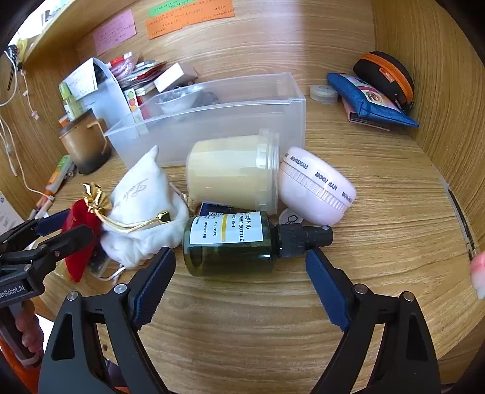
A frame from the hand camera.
Would the green pump bottle near (233, 244) need a longer hook than the brown mug to pull it in to the camera? no
Asked which side of the blue pouch the green pump bottle near (233, 244) is on, which answer would be the truth, right or left? left
Would turning the camera right swing it away from or toward the brown mug? away from
If the brown mug and the blue pouch were both pushed leftward across the camera's view, which of the blue pouch or the brown mug would be in the lead? the brown mug
If the arm drove the camera straight at either of the blue pouch or the green pump bottle near (233, 244) at the same speed, which would leave more time to stop before impact? the blue pouch
